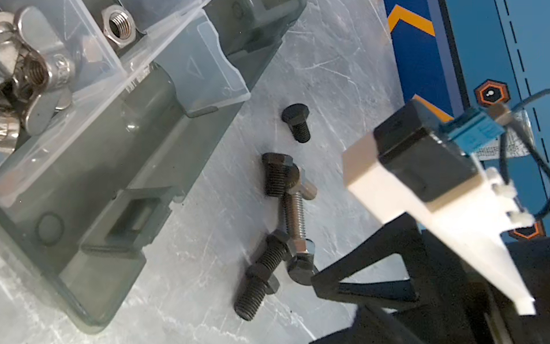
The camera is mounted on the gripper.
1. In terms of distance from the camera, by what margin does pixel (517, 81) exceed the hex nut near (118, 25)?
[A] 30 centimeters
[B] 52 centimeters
B
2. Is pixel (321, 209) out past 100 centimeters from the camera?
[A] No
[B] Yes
A
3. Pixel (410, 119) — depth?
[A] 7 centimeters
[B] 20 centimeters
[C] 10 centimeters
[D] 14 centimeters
B
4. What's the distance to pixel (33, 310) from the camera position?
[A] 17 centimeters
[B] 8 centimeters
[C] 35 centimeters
A
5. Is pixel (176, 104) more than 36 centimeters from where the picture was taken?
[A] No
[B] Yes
A
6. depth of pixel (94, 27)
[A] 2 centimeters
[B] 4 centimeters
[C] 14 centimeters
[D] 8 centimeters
C
